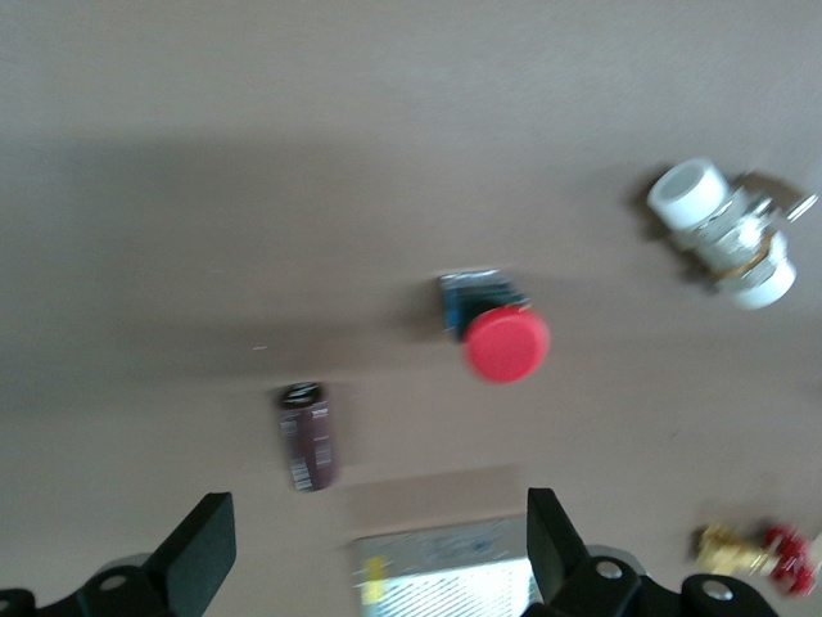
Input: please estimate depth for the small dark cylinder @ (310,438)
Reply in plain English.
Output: The small dark cylinder @ (310,438) sits 30.5 cm from the camera.
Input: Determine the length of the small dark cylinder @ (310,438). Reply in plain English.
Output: In real life, the small dark cylinder @ (310,438) is about 6.9 cm long.
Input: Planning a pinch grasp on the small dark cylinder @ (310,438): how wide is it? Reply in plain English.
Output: The small dark cylinder @ (310,438) is approximately 2.9 cm in width.
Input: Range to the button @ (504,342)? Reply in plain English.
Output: The button @ (504,342) has a depth from the camera of 24.1 cm.
